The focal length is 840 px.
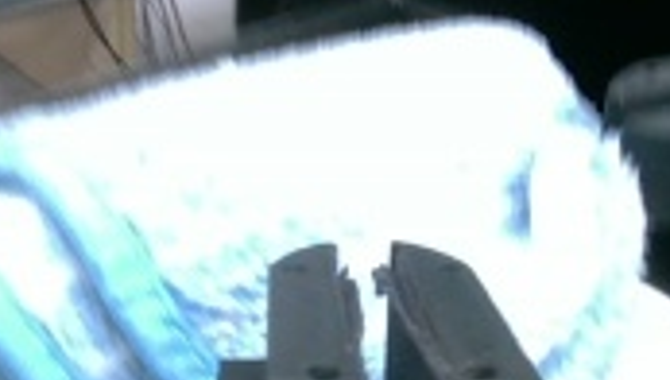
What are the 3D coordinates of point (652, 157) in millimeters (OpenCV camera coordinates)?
(62, -6, 170)

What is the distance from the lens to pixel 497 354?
0.078 m

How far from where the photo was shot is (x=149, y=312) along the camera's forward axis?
13.0 cm

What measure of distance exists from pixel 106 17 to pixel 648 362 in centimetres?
138.0

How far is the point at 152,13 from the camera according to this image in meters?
1.762

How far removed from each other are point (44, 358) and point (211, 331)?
0.027 metres

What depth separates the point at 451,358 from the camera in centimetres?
7.8

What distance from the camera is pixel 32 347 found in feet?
0.422

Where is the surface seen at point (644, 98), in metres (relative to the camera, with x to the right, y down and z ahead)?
(0.063, -0.018, 0.179)

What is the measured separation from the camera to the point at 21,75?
1.981 m

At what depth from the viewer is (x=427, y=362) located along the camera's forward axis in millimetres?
79

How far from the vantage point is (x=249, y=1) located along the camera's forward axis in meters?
1.540

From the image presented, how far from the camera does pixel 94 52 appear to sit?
1739 mm

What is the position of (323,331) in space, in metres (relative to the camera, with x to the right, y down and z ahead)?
(-0.001, 0.014, 0.084)
